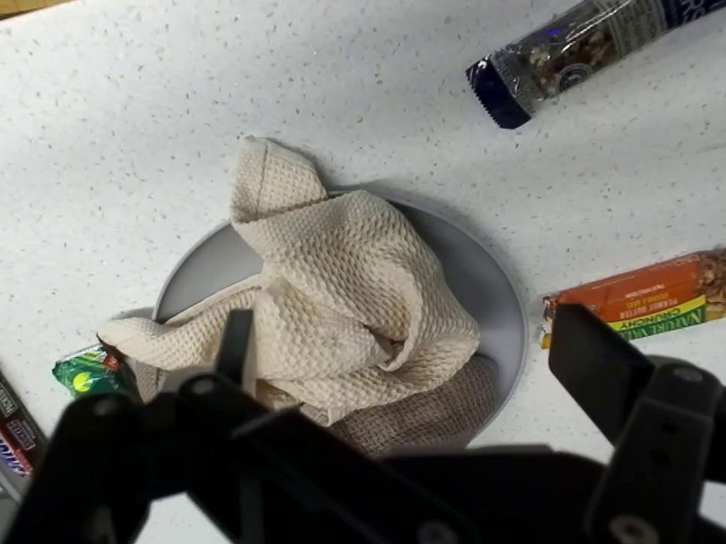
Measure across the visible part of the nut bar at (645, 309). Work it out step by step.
Actual size ≈ 4.4 cm
Edges: (637, 269), (650, 334)
Apparent size = √((650 − 637)² + (334 − 269)²) = 66 px
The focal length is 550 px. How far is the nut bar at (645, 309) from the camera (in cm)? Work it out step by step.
Distance from the camera = focal length × actual size ÷ apparent size = 550 × 4.4 ÷ 66 = 36.7 cm
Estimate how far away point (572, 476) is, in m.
0.09
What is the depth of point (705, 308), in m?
0.35
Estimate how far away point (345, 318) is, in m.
0.30
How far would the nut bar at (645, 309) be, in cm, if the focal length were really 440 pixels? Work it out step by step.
Distance from the camera = focal length × actual size ÷ apparent size = 440 × 4.4 ÷ 66 = 29.3 cm
